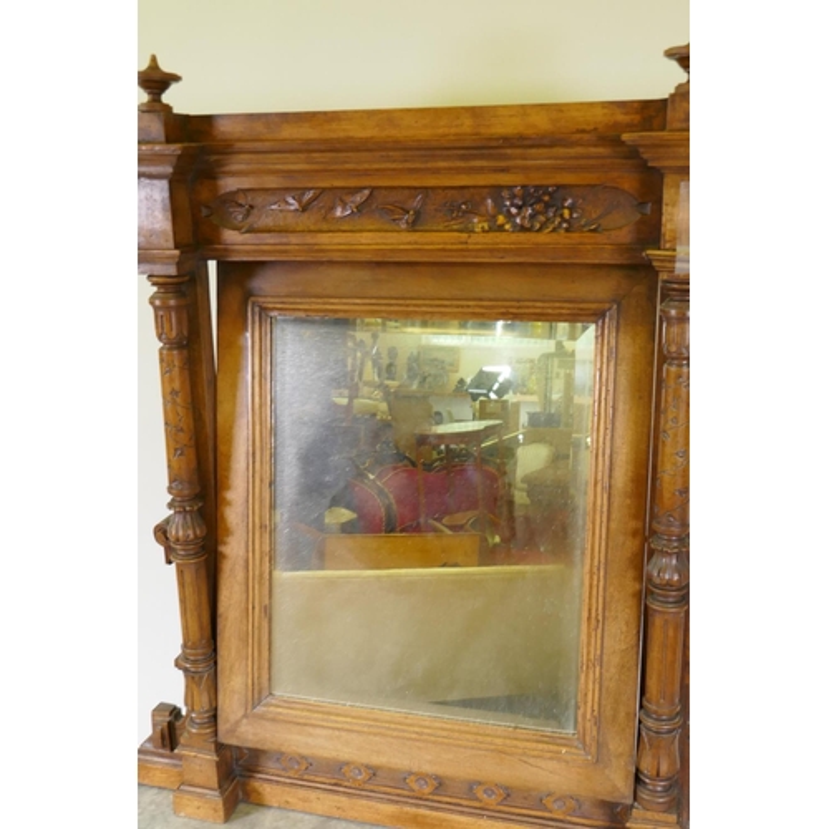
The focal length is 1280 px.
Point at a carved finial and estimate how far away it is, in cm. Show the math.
Pixel: (155, 85)
Opposite edges: (151, 110), (155, 55)
Apparent size = √((155 − 151)² + (110 − 55)²) = 55 px
Physical size ≈ 7.1 cm
Distance = focal length × physical size / apparent size = 1280 × 7.1 / 55 = 165.2 cm
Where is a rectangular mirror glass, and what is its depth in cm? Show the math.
Pixel: (430, 514)
Opposite edges: (423, 322), (443, 717)
Apparent size = √((443 − 423)² + (717 − 322)²) = 396 px
Physical size ≈ 53.4 cm
Distance = focal length × physical size / apparent size = 1280 × 53.4 / 396 = 172.6 cm
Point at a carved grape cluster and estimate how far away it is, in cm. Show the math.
Pixel: (536, 209)
Opposite edges: (503, 208), (581, 214)
Apparent size = √((581 − 503)² + (214 − 208)²) = 78 px
Physical size ≈ 9.7 cm
Distance = focal length × physical size / apparent size = 1280 × 9.7 / 78 = 159.2 cm
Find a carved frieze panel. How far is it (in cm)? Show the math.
Pixel: (426, 209)
Opposite edges: (201, 209), (649, 209)
Apparent size = 649 − 201 = 448 px
Physical size ≈ 57.0 cm
Distance = focal length × physical size / apparent size = 1280 × 57.0 / 448 = 162.9 cm
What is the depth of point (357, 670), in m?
1.768
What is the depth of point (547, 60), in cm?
181.7
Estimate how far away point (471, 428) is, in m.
1.704
